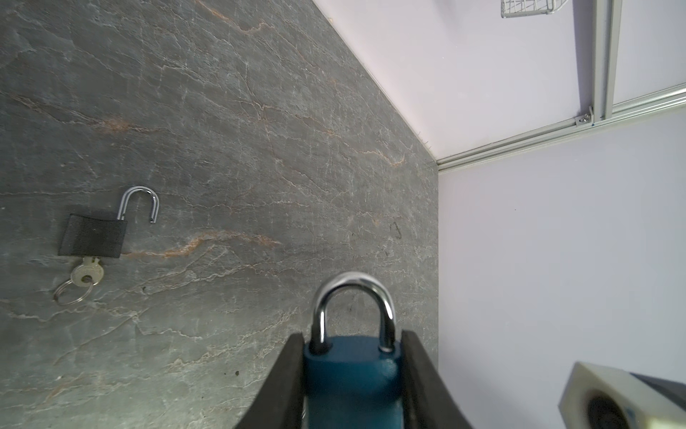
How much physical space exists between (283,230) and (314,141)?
148 mm

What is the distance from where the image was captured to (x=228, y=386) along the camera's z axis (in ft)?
0.790

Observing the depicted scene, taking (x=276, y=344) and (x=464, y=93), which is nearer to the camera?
(x=276, y=344)

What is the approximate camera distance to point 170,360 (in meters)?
0.211

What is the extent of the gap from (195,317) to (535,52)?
2.363 ft

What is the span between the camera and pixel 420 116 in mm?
679

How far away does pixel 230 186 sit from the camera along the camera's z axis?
0.273 m

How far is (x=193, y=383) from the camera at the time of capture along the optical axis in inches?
8.65

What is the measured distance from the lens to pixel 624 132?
560 mm

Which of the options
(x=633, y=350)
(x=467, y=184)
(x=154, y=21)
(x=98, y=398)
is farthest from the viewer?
(x=467, y=184)

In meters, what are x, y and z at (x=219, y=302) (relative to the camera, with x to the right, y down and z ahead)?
(-0.131, 0.088, 0.247)

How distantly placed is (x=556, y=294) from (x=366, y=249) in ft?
1.511

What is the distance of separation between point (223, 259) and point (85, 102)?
0.165m

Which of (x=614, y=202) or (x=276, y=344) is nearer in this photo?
(x=276, y=344)

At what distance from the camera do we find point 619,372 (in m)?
0.100

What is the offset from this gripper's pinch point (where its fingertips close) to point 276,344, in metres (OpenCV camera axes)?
(-0.083, 0.097, 0.191)

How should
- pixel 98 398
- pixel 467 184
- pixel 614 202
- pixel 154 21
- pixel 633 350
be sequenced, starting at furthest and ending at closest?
1. pixel 467 184
2. pixel 614 202
3. pixel 633 350
4. pixel 154 21
5. pixel 98 398

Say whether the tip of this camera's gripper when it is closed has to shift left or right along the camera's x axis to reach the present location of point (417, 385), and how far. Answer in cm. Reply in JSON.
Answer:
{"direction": "right", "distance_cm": 2.1}

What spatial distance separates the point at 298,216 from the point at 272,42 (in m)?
0.239

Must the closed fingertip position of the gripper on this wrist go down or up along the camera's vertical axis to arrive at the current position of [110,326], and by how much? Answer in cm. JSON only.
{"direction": "down", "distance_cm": 3.2}

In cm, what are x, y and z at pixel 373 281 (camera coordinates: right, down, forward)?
(0.9, 2.4, 8.8)

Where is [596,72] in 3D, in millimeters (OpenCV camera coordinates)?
(498, -261, 480)

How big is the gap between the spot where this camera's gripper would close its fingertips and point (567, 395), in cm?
10.9

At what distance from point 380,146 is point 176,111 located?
38.4cm

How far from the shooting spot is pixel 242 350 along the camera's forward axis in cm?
25.6

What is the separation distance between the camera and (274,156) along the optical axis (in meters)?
0.323

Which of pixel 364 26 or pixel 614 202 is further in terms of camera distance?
pixel 614 202
